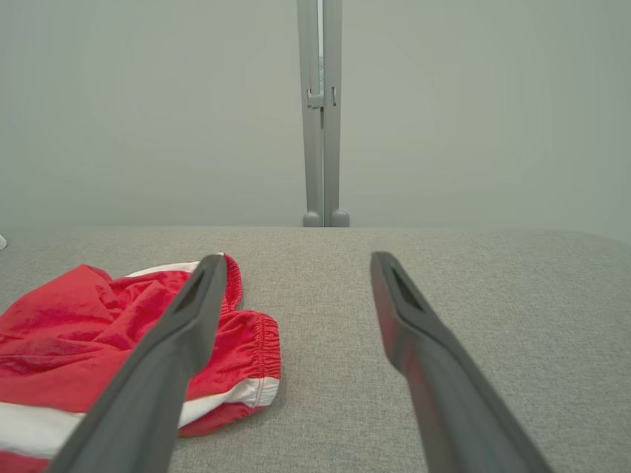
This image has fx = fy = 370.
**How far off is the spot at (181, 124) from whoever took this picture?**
Close to 69.8cm.

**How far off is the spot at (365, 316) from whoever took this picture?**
Close to 32.4cm.

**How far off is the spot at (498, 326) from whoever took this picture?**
Close to 31.5cm.

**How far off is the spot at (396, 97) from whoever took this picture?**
Close to 66.5cm.

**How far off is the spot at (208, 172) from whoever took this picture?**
Close to 74.6cm.

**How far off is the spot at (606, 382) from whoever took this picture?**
Close to 27.0cm.

